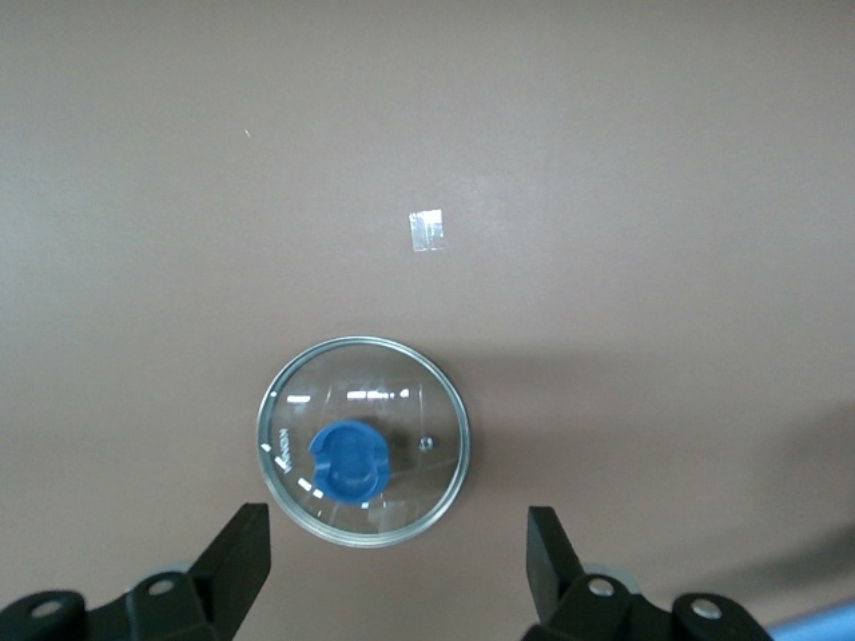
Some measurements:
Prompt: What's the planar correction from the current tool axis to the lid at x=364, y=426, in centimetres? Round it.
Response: 4 cm to the left / 3 cm down.

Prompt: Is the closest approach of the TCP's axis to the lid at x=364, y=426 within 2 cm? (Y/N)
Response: N

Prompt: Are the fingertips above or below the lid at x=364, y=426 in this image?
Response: Below.

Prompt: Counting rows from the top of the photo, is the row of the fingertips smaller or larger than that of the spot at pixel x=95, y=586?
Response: Smaller.

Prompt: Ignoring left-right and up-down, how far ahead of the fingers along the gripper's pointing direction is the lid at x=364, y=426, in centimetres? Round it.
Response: Roughly 20 cm.

